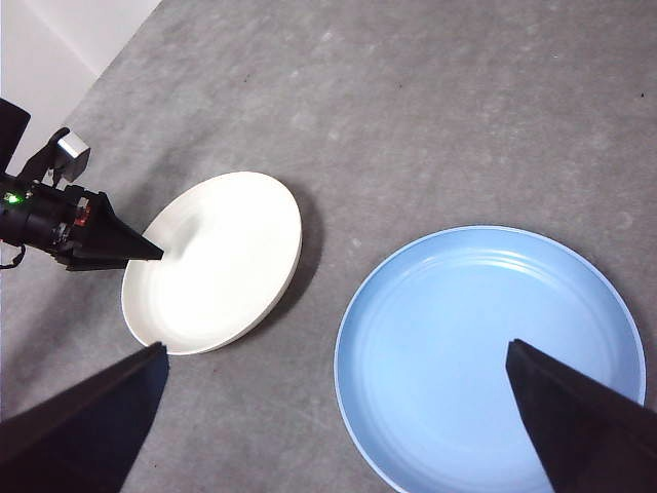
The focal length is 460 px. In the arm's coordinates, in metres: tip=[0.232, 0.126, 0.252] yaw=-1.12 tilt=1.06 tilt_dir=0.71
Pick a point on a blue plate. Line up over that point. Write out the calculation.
Blue plate: at (492, 353)
Going straight down, the gripper lands at: (486, 491)
Offset right in the image ≈ 0.020 m
Offset up in the image ≈ 0.085 m
Image right, in the arm's axes = (cos(yaw), sin(yaw)) = (cos(-1.12), sin(-1.12)) = (0.436, -0.900)
Image up, in the arm's axes = (-sin(yaw), cos(yaw)) = (0.900, 0.436)
Move = offset right × image right + offset up × image up = 0.020 × (0.436, -0.900) + 0.085 × (0.900, 0.436) = (0.085, 0.019) m
Target = tip + move = (0.232, 0.126) + (0.085, 0.019) = (0.317, 0.145) m
Distance to move = √(0.085² + 0.019²) = 0.087 m
Lined up before the move (within 0.02 m)? 0.087 ≥ 0.02, so no
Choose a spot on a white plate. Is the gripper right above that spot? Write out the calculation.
White plate: at (221, 262)
Going straight down, the gripper lands at: (486, 491)
Offset right in the image ≈ -0.215 m
Offset up in the image ≈ 0.210 m
Image right, in the arm's axes = (cos(yaw), sin(yaw)) = (cos(-1.12), sin(-1.12)) = (0.436, -0.900)
Image up, in the arm's axes = (-sin(yaw), cos(yaw)) = (0.900, 0.436)
Move = offset right × image right + offset up × image up = -0.215 × (0.436, -0.900) + 0.210 × (0.900, 0.436) = (0.095, 0.285) m
Target = tip + move = (0.232, 0.126) + (0.095, 0.285) = (0.327, 0.411) m
Distance to move = √(0.095² + 0.285²) = 0.300 m
Lined up (within 0.02 m)? 0.300 ≥ 0.02, so no
